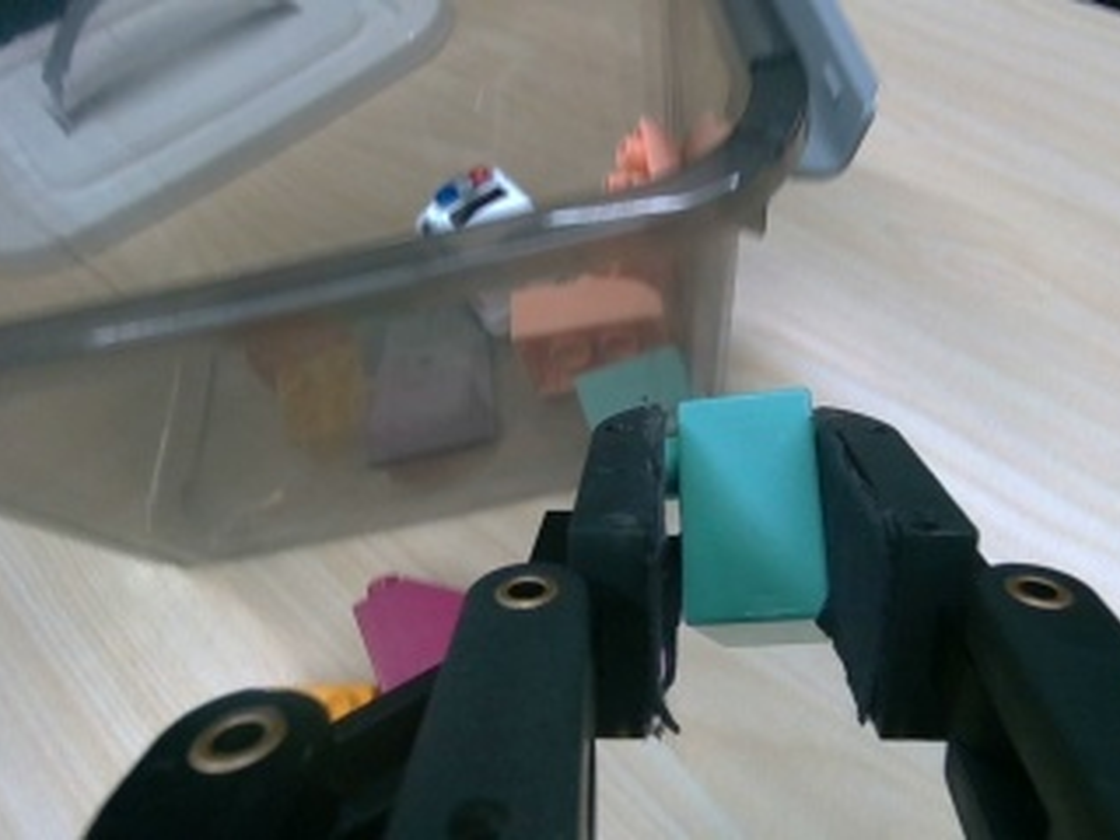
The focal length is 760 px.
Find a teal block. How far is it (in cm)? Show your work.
Pixel: (750, 509)
Endpoints: (679, 510), (819, 504)
Size in the image = √((819 - 679)² + (510 - 504)²) = 140 px
Physical size ≈ 1.8 cm
Distance from the camera = focal length × physical size / size in the image = 760 × 1.8 / 140 = 9.8 cm
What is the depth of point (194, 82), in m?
0.364
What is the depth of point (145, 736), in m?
0.219
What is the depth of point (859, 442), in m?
0.092
